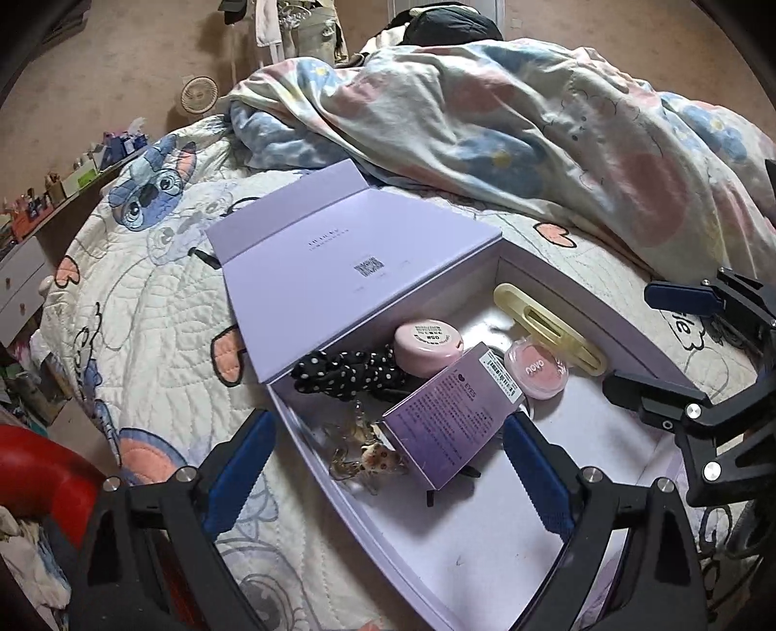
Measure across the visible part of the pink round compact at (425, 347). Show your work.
Physical span ≈ 4.8 cm
Edge pixels: (394, 353), (463, 342)
Span in the image = √((463 - 394)² + (353 - 342)²) = 70 px
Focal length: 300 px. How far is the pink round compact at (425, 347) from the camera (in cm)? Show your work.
Depth = focal length · physical span / span in the image = 300 · 4.8 / 70 = 20.6 cm
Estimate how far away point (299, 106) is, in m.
0.459
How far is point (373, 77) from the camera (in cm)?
39.1
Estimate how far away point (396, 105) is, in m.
0.384
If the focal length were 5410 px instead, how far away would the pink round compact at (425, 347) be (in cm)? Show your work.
Depth = focal length · physical span / span in the image = 5410 · 4.8 / 70 = 371.0 cm
